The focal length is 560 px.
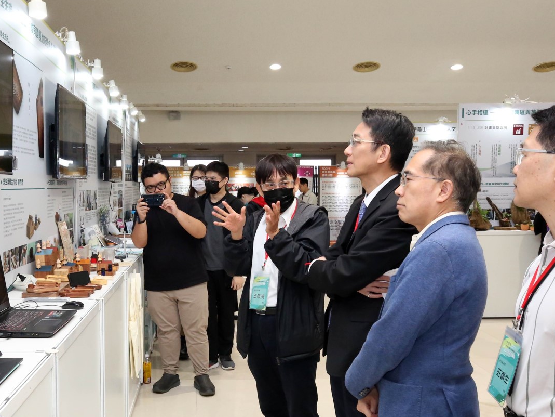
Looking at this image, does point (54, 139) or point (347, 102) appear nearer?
point (54, 139)

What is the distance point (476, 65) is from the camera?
863 centimetres

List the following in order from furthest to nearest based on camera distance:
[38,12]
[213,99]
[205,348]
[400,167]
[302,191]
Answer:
1. [213,99]
2. [302,191]
3. [205,348]
4. [38,12]
5. [400,167]

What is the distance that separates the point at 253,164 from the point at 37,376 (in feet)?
40.0

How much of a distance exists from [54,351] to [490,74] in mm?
8954

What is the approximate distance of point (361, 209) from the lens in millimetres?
2098

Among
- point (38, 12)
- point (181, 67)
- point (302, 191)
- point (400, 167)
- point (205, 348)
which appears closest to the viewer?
point (400, 167)

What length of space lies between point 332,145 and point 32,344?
11.0m

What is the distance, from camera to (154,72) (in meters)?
8.53

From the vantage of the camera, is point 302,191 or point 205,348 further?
point 302,191

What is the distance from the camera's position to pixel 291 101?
34.2 ft

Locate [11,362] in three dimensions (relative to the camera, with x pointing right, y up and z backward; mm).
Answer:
(-704, -406, -1387)

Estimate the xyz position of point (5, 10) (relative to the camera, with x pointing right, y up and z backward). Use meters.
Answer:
(-1.30, 0.95, -2.59)

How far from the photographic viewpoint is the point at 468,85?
10025 millimetres

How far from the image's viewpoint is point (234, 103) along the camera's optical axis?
10.5m

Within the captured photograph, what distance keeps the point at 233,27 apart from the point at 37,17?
4.03m

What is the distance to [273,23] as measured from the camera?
6.32m

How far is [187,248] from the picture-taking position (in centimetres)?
393

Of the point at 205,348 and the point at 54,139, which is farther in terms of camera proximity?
the point at 205,348

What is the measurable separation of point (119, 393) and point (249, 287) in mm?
1110

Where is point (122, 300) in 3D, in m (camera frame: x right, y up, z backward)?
(-0.91, -0.54, -3.16)

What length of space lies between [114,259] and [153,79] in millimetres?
5924

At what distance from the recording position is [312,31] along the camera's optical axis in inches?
263
